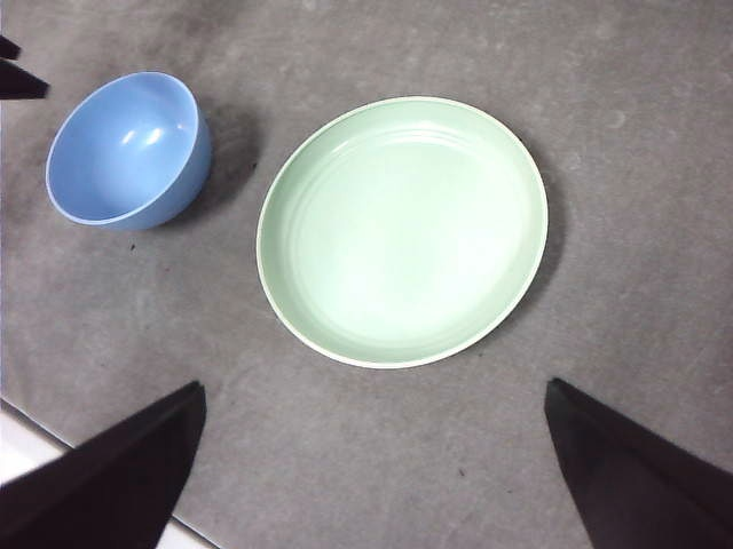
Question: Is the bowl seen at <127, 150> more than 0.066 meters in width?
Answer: Yes

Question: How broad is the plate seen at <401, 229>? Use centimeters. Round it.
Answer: 20 centimeters

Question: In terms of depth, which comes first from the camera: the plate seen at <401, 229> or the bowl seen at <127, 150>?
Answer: The plate

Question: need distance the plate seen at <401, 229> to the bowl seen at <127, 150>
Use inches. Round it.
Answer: 10 inches

